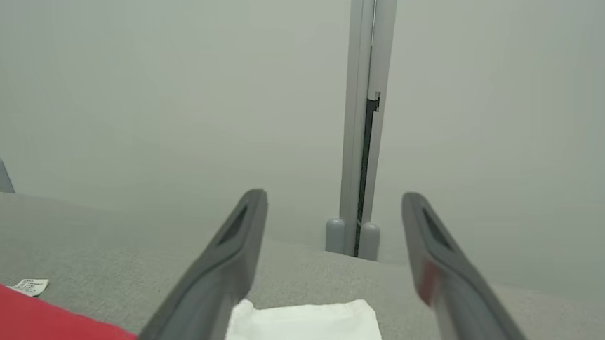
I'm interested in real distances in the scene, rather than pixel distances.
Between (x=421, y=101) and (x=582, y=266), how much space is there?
41.8 centimetres

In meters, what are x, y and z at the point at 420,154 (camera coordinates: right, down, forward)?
(0.203, -0.027, 0.575)

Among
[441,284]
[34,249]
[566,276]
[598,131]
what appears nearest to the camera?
[441,284]

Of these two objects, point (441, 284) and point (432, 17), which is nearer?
point (441, 284)

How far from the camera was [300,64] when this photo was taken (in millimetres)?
583

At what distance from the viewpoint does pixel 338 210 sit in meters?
0.675

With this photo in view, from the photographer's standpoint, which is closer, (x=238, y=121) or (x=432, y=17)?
(x=432, y=17)

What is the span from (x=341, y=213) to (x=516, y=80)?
381 mm

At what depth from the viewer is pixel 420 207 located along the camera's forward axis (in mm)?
96

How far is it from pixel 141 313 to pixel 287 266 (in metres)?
0.145

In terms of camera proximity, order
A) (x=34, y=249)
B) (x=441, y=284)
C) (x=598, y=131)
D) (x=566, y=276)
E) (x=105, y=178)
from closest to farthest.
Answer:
1. (x=441, y=284)
2. (x=34, y=249)
3. (x=598, y=131)
4. (x=566, y=276)
5. (x=105, y=178)

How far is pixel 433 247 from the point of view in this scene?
0.082 metres

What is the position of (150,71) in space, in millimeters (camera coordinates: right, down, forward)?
(-291, -191, 692)

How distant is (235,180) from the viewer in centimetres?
72.9

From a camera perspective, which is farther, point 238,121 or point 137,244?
point 238,121

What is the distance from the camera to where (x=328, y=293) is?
33.7 centimetres

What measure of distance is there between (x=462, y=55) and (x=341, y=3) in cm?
19.8

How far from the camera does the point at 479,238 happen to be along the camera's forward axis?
0.598 m

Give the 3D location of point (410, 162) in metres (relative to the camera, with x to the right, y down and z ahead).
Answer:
(0.190, -0.014, 0.587)

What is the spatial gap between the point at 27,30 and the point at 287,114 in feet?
1.960

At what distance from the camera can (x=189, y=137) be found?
724 mm

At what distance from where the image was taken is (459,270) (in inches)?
2.93

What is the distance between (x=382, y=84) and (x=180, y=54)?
1.227 ft
